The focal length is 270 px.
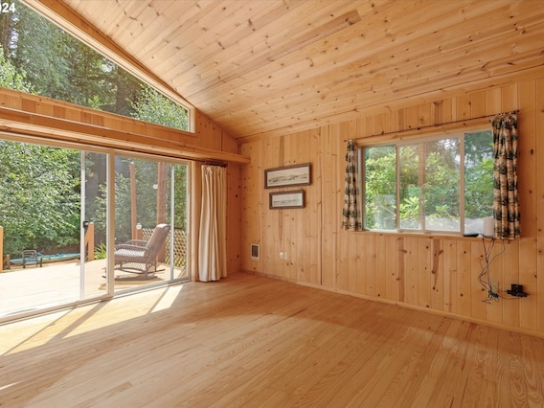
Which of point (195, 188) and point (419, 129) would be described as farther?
point (195, 188)

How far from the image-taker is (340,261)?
3.78 meters

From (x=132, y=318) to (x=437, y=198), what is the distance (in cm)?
364

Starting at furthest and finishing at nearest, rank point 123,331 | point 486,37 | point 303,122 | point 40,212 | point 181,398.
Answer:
point 303,122 > point 40,212 > point 123,331 > point 486,37 > point 181,398

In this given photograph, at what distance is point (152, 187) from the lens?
161 inches

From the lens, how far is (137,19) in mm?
3018

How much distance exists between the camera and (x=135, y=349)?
231cm

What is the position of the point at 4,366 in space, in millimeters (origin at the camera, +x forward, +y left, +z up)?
(2084, 2000, -1214)

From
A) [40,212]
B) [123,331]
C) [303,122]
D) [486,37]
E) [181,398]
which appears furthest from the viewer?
[303,122]

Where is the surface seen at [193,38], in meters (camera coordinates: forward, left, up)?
(3.02, 0.86, 1.82)

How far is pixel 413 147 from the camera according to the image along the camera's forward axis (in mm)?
3251

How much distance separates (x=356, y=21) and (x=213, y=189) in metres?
3.09

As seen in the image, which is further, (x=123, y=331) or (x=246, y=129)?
(x=246, y=129)

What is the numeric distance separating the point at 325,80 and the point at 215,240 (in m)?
2.91

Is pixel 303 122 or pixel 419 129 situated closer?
pixel 419 129

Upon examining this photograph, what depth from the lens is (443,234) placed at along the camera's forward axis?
2.99 m

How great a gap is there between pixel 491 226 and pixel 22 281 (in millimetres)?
5276

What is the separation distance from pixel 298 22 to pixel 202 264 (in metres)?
3.61

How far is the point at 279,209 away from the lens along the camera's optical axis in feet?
14.9

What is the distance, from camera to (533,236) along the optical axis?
248 cm

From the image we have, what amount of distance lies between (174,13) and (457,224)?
3718mm

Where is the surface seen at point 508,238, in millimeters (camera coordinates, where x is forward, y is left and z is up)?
(2486, -2207, -318)

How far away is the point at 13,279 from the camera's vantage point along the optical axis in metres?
3.28
